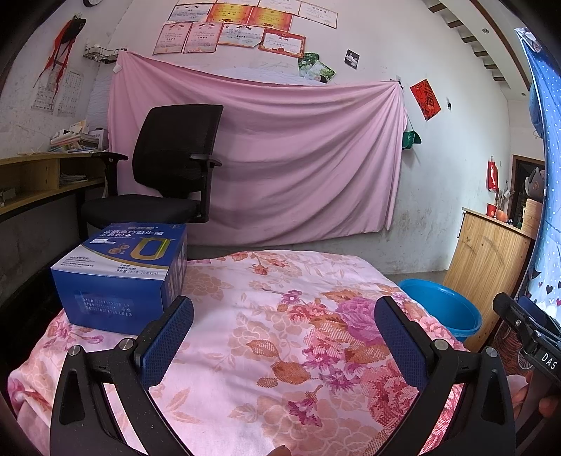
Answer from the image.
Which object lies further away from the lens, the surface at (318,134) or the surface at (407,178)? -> the surface at (407,178)
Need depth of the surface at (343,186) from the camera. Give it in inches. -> 48.8 inches
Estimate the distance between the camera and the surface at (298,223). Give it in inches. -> 49.0 inches
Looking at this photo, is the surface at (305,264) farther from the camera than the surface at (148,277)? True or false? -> true
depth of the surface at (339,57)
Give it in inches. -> 40.4 inches
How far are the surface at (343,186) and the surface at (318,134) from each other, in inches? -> 13.4 inches
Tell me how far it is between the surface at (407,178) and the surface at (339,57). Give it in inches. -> 40.4 inches
